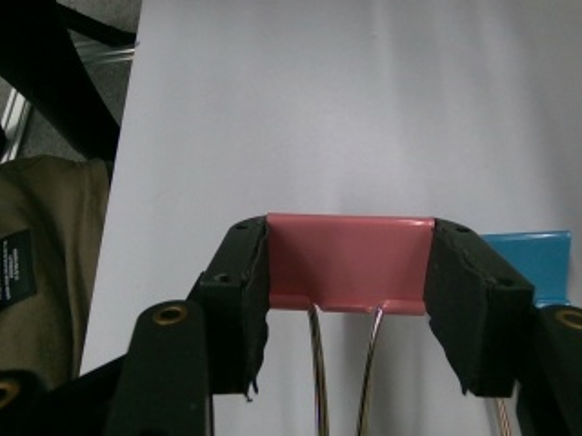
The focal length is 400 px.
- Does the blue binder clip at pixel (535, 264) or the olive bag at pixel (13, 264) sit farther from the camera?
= olive bag
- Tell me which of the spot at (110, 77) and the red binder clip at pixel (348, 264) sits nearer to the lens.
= red binder clip at pixel (348, 264)
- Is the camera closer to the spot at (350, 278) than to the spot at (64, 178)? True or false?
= True
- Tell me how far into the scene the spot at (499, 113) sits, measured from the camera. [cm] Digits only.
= 15.7
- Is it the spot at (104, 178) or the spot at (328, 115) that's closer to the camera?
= spot at (328, 115)
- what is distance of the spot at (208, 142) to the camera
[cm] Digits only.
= 18.1
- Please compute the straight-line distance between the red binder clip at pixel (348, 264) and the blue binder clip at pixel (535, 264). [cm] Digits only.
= 6.4
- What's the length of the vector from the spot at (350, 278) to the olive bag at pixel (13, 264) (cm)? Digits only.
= 23.3
